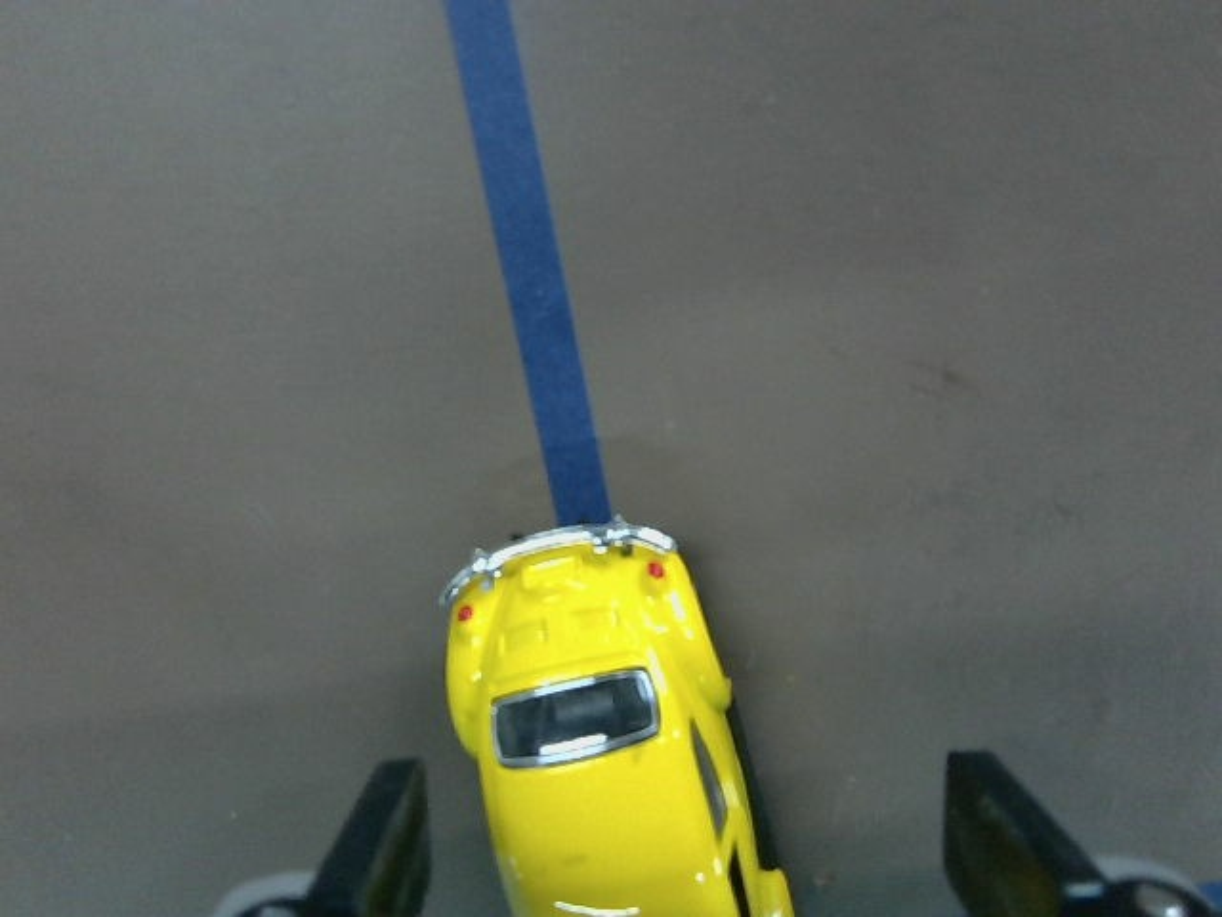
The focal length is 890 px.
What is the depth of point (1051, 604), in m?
0.160
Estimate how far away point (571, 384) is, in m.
0.155
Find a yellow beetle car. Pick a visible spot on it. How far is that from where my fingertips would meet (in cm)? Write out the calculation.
Where the fingertips would meet: pixel (680, 778), depth ≈ 16.0 cm
Yellow beetle car: pixel (587, 686), depth ≈ 13.5 cm
Forward = object depth − fingertip depth = 13.5 − 16.0 = -2.5 cm
Right of the fingertips ≈ -1.6 cm
Down from the fingertips ≈ -2.3 cm
Total distance = √(forward² + right² + down²) = √((-2.5)² + (-1.6)² + (-2.3)²) = 3.8 cm
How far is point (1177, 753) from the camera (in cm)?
16.6
